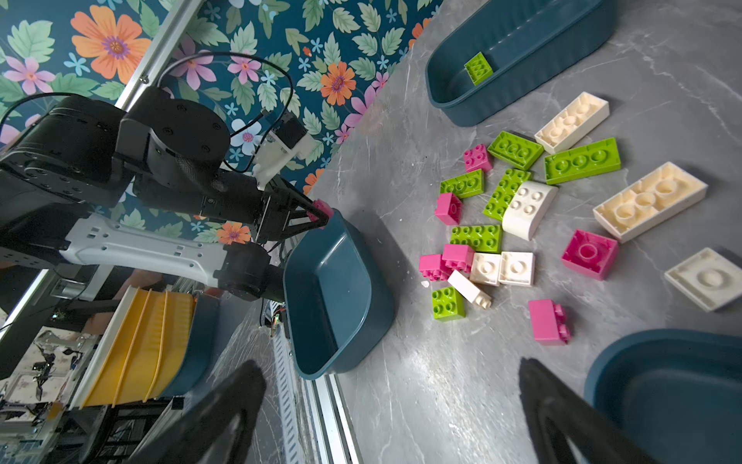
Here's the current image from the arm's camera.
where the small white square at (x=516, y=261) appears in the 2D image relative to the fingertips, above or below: above
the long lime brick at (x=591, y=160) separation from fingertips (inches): 12
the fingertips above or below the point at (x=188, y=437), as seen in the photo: above
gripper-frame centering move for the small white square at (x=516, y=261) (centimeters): right: 14 / down: 7
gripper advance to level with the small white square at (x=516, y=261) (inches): 7
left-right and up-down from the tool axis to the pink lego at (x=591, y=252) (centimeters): right: 19 / down: 4
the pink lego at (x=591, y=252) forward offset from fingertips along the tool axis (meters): 0.14
